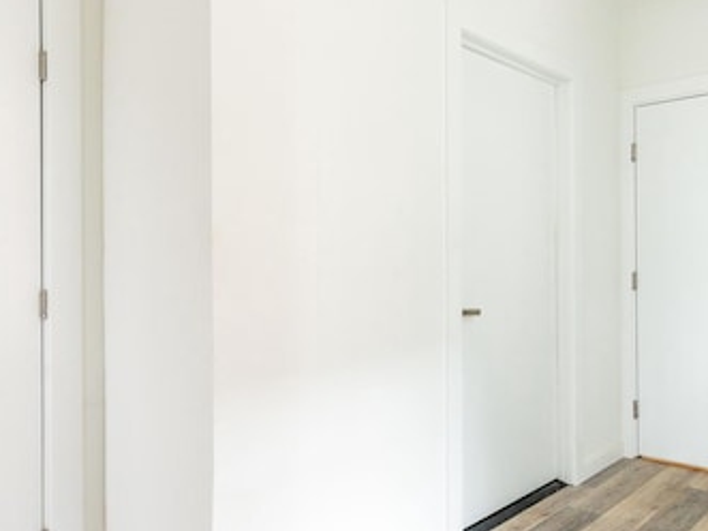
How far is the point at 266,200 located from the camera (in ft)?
6.21

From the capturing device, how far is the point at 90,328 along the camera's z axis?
232cm

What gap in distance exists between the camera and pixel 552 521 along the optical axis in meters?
2.78

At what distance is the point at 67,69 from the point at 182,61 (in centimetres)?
60

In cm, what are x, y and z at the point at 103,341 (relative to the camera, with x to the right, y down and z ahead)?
(-87, 26, 234)

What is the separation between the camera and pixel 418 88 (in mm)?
2312

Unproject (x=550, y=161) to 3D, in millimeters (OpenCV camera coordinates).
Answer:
(1059, -555, 3140)

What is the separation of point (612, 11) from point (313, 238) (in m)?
2.67

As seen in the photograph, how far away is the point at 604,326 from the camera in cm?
342

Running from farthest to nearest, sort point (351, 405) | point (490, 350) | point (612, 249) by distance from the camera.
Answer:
point (612, 249) > point (490, 350) > point (351, 405)

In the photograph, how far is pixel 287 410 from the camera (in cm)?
196

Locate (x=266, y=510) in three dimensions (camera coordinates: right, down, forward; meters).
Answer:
(-0.24, 0.72, 1.91)

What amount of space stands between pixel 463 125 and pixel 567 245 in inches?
38.9

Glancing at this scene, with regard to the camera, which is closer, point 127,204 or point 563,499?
point 127,204

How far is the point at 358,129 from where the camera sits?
6.97 ft

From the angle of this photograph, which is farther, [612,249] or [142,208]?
[612,249]

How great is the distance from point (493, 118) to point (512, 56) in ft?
1.02

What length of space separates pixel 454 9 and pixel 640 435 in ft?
8.76

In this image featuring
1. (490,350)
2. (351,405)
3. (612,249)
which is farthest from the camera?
(612,249)

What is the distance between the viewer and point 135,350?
7.06ft

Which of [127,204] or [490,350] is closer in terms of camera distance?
[127,204]

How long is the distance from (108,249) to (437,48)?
1.43m

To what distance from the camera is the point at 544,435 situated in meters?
3.14
